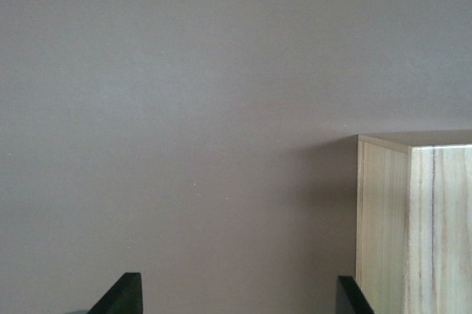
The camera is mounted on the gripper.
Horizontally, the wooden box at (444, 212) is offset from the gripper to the right.
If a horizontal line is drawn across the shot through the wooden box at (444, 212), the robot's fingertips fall below it.
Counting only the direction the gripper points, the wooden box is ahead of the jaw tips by 256 millimetres.
